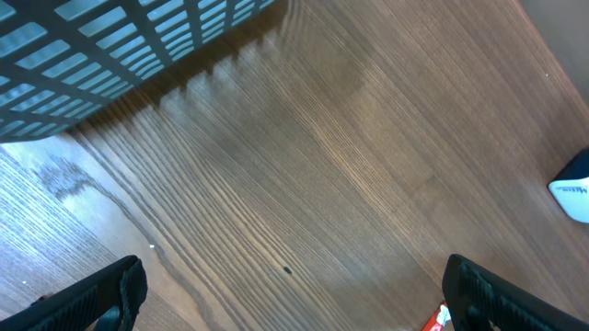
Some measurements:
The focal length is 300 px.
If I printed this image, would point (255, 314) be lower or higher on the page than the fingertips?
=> Lower.
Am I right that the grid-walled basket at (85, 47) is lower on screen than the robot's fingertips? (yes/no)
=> No.
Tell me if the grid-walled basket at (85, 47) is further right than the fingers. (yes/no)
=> No.
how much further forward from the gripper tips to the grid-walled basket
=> 4.8 in.
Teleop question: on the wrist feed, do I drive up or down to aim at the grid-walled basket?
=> Up.
